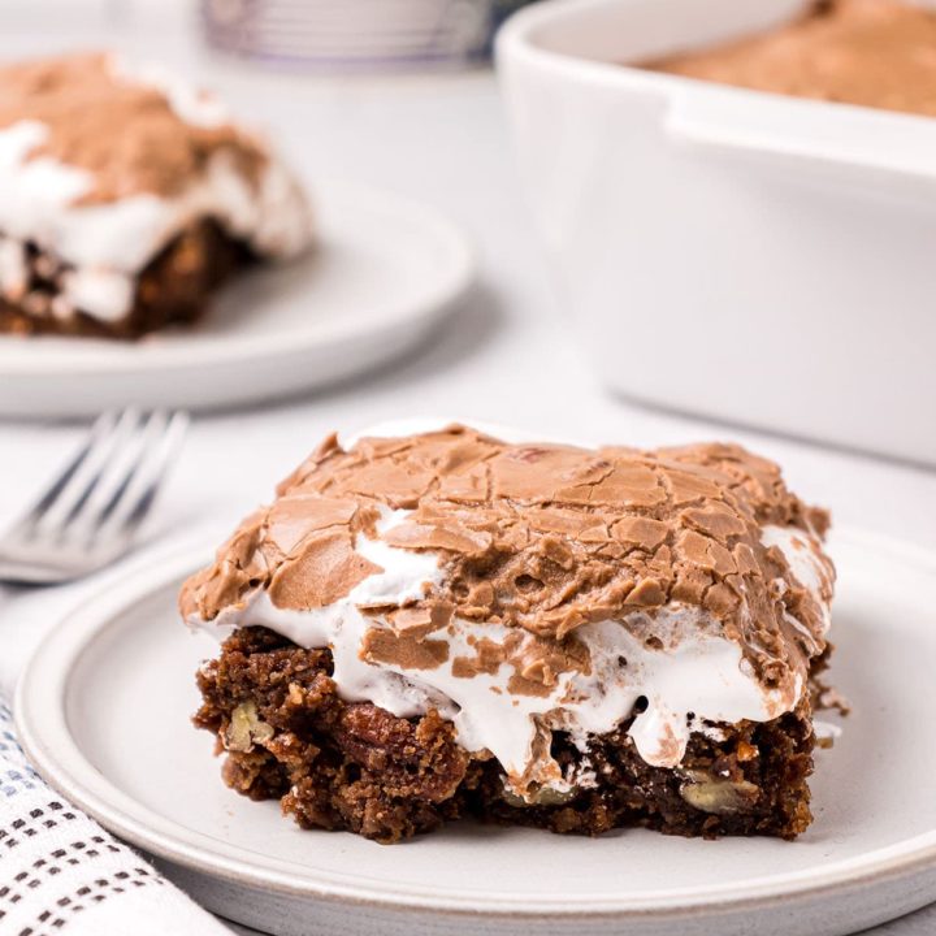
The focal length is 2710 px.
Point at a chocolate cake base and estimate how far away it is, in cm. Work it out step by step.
Position in the image: (454, 784)
Opposite edges: (199, 727), (807, 805)
Size in the image = sqrt((807 - 199)^2 + (805 - 727)^2) = 613 px
Actual size: about 8.3 cm
Distance = focal length * actual size / size in the image = 2710 * 8.3 / 613 = 36.7 cm
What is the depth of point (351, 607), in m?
0.36
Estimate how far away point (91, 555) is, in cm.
48.4
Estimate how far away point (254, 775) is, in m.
0.38
